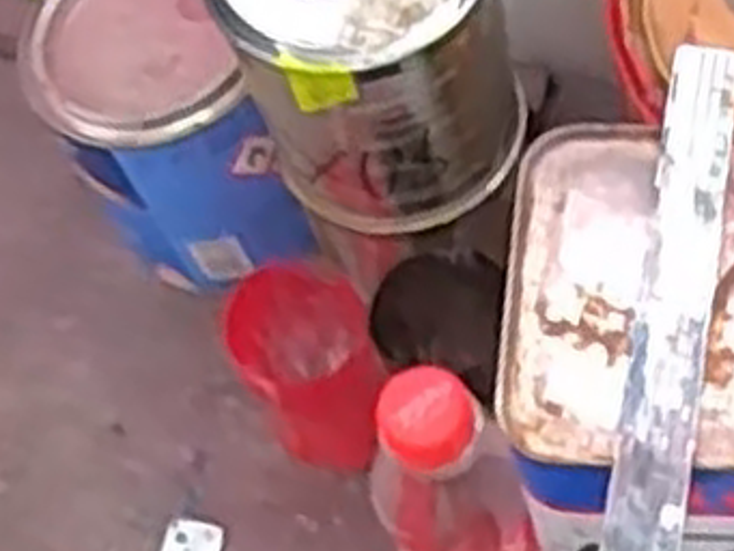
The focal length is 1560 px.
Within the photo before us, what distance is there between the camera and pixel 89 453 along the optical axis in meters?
0.714

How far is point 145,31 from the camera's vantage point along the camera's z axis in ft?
2.212

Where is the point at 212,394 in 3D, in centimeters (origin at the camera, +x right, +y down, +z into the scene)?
(-6.9, 5.4, 71.8)

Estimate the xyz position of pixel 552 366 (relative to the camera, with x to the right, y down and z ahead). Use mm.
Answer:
(50, 25, 424)

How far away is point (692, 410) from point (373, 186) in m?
0.216

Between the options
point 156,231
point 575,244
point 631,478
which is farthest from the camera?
point 156,231

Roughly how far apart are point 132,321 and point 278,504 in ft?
0.394

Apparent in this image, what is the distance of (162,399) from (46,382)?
57 mm

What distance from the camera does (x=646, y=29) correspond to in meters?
0.523

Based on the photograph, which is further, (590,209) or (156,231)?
(156,231)

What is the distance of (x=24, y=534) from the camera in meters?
0.703

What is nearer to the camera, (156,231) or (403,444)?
(403,444)

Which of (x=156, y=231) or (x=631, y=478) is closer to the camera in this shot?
(x=631, y=478)

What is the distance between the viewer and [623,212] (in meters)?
0.442

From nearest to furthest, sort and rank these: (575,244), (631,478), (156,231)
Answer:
(631,478) → (575,244) → (156,231)

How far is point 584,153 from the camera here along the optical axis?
45.3cm

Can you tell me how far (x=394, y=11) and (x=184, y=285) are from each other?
253mm

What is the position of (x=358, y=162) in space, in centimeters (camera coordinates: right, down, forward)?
(-0.3, -4.2, 58.6)

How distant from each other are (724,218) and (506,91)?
0.187 metres

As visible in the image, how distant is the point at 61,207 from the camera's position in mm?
803

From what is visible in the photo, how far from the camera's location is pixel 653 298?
1.386 feet

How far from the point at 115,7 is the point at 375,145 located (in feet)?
0.544

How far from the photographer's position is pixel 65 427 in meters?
0.722
